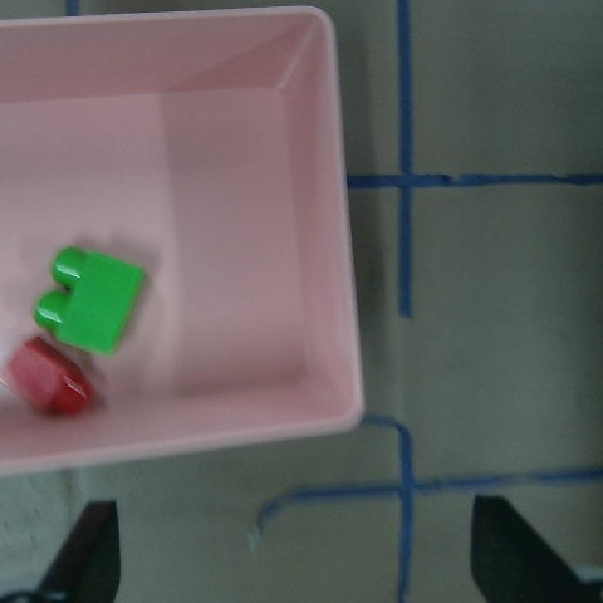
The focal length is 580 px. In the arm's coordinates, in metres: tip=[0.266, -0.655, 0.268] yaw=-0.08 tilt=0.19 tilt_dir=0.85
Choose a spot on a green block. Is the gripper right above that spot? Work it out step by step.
Green block: pixel (86, 317)
Where the gripper would land: (231, 404)
Offset right in the picture ≈ -0.093 m
Offset up in the picture ≈ 0.059 m
Picture right, in the arm's axes = (cos(yaw), sin(yaw)) = (cos(-0.08), sin(-0.08)) = (0.997, -0.080)
Picture up, in the arm's axes = (-sin(yaw), cos(yaw)) = (0.080, 0.997)
Move = offset right × picture right + offset up × picture up = -0.093 × (0.997, -0.080) + 0.059 × (0.080, 0.997) = (-0.088, 0.066) m
New position = tip + move = (0.266, -0.655) + (-0.088, 0.066) = (0.178, -0.589) m
Length of the move = √((-0.088)² + 0.066²) = 0.110 m
Lined up (within 0.02 m)? 0.110 ≥ 0.02, so no
